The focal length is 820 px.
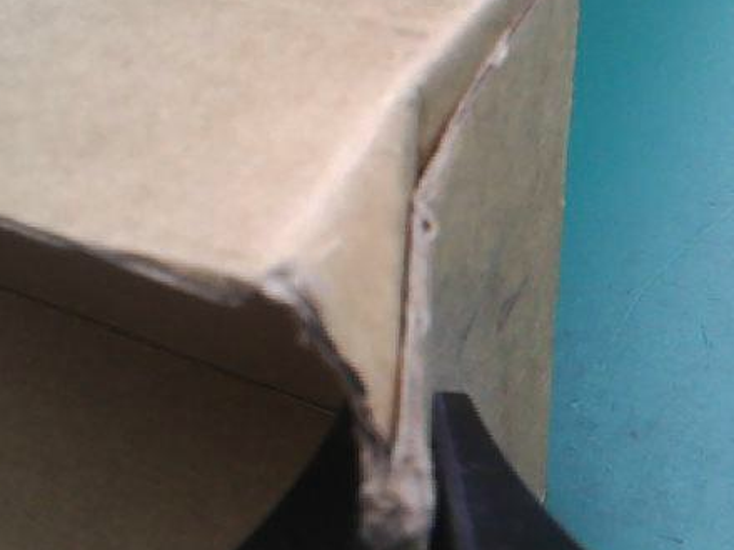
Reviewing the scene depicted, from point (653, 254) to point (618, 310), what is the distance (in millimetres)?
26

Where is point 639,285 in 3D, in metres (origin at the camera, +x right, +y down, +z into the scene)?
(0.092, 0.004, 0.277)

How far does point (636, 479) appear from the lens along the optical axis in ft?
0.798

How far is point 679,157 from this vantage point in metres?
0.302

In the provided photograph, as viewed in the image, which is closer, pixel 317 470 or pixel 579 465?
pixel 317 470

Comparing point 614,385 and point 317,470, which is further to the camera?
point 614,385

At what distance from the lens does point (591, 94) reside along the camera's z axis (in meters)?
0.331

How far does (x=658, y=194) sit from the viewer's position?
296 mm

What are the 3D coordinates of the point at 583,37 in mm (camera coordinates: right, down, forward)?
(93, -103, 349)

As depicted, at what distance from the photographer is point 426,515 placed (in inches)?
3.37

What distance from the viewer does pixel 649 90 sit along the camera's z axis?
323mm

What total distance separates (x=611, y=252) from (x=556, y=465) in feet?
0.262

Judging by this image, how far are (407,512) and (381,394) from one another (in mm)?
17

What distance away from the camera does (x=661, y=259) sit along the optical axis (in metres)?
0.280

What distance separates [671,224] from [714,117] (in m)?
0.053

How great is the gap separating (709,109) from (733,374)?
112 mm

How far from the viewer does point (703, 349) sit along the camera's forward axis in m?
0.259

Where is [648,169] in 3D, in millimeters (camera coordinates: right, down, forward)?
(105, -39, 303)

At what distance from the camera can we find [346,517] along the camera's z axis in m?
0.086

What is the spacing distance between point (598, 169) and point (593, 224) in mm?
26
